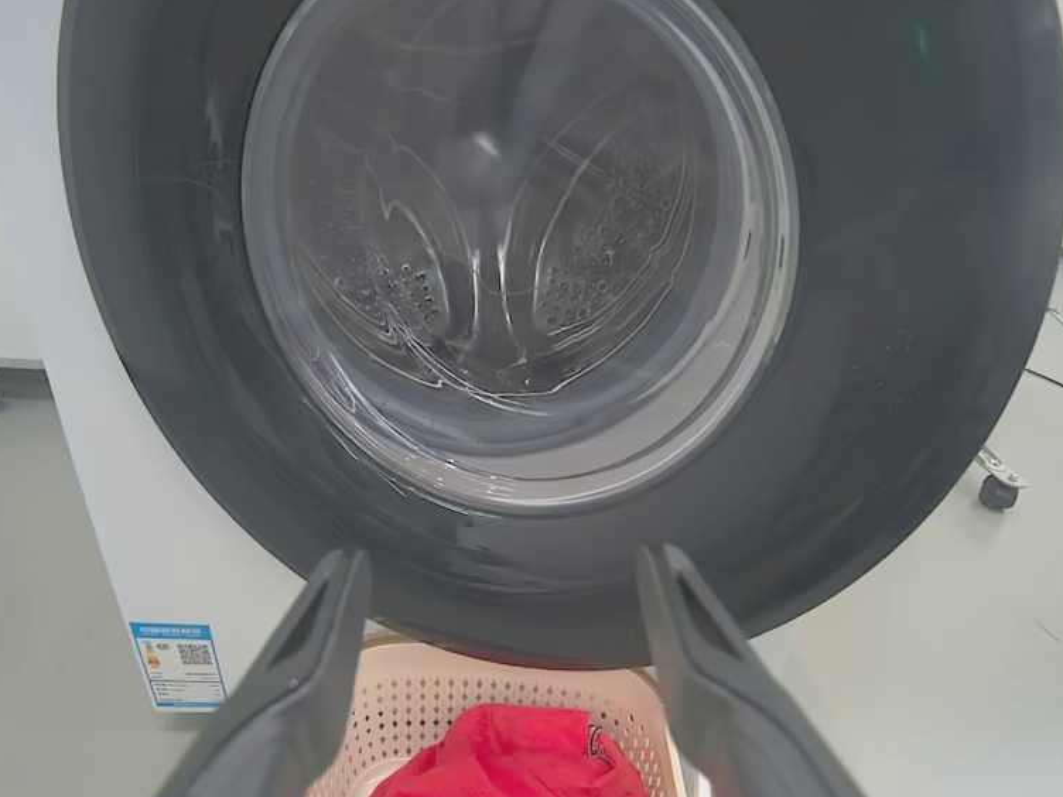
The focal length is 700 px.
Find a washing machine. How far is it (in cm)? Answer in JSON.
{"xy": [537, 245], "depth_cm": 38.0}
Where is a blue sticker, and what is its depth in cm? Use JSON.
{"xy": [180, 662], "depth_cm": 53.4}
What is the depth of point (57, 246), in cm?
34.3
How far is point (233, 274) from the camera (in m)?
0.351
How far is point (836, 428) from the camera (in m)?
0.312
